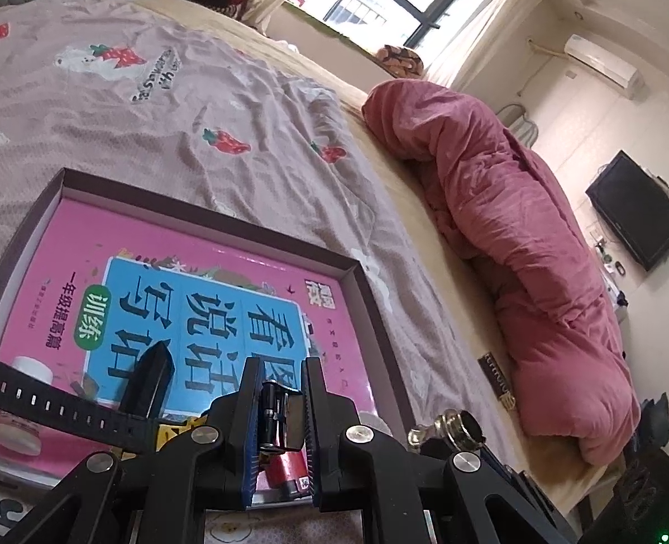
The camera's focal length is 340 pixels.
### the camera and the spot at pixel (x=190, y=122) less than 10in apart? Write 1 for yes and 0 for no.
0

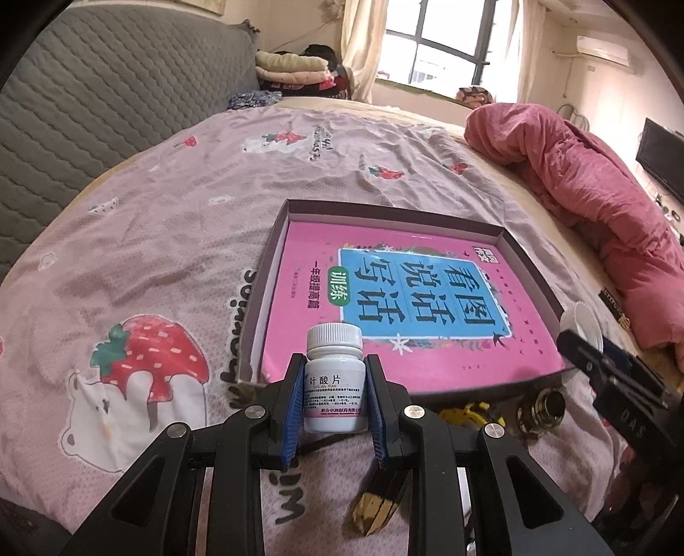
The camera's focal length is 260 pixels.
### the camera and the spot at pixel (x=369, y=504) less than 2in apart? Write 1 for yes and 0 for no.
0

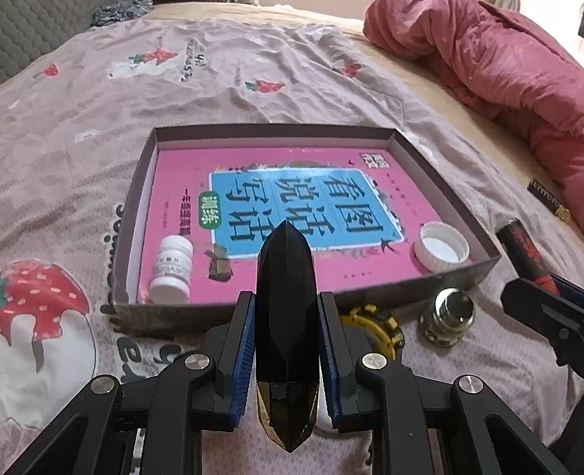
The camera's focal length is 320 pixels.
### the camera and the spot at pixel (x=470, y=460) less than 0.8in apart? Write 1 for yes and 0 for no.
0

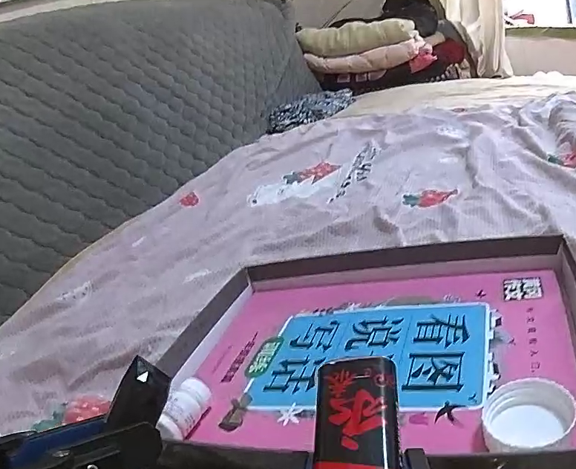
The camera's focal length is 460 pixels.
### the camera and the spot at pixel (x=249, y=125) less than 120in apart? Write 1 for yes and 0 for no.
1

